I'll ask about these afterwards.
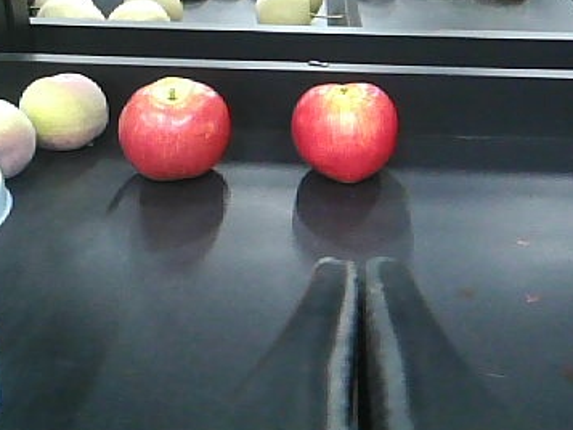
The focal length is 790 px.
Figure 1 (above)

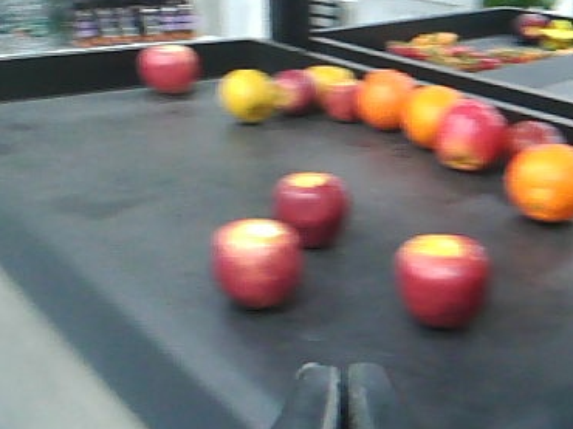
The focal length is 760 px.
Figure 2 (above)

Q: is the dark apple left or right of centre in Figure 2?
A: right
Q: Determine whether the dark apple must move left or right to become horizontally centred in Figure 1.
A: right
